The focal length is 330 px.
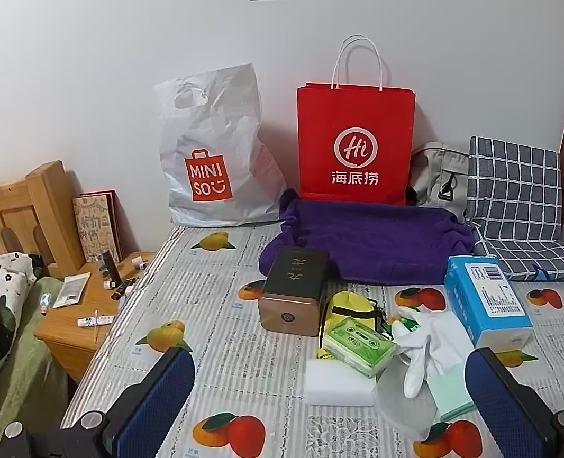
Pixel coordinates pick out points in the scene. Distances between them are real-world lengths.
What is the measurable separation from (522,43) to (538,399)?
85.1cm

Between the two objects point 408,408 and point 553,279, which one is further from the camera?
point 553,279

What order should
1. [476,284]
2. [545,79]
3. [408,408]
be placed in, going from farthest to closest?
[545,79] > [476,284] > [408,408]

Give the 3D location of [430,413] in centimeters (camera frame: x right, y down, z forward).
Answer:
(16.5, 21.1, 29.9)

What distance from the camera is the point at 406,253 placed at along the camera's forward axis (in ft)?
1.837

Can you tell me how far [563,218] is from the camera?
665mm

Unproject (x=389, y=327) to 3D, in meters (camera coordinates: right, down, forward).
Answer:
(0.145, 0.133, 0.410)

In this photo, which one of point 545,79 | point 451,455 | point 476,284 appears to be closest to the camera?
point 451,455

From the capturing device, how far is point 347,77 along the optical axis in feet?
2.164

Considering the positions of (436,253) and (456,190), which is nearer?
(436,253)

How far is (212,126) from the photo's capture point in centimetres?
54.5

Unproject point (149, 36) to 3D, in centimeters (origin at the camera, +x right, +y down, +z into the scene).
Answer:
(-34.0, -47.3, 65.0)

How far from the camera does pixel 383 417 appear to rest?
0.996 ft

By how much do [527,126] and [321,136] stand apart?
549mm

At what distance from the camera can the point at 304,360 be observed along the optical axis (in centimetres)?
39.0

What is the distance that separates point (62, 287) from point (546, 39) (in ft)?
4.899

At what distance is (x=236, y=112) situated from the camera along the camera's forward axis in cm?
54.3

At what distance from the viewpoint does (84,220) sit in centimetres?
87.5

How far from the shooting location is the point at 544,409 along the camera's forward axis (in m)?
0.055

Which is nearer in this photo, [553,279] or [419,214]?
[553,279]

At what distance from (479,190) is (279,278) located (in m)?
0.425

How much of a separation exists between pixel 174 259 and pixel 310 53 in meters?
0.514

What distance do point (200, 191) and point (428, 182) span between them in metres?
0.472
